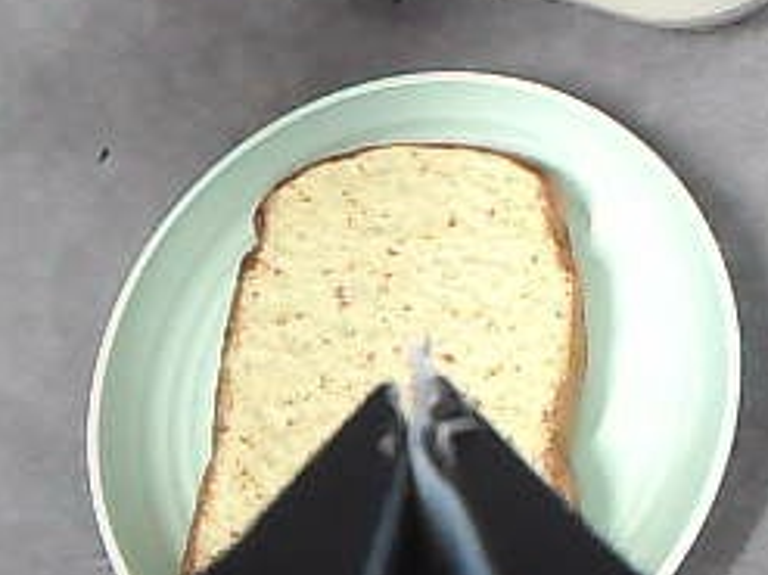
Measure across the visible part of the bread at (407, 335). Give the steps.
Actual span ≈ 11.3 cm
Edge pixels: (219, 375), (581, 299)
Span in pixels = sqrt((581 - 219)^2 + (375 - 299)^2) = 370 px
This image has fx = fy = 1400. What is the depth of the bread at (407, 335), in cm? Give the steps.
Distance from the camera = focal length * actual span / span in pixels = 1400 * 11.3 / 370 = 42.8 cm
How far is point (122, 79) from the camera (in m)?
0.54
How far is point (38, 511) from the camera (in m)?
0.46
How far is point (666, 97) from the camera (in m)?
0.46
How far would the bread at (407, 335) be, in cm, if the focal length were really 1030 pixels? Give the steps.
Distance from the camera = focal length * actual span / span in pixels = 1030 * 11.3 / 370 = 31.5 cm
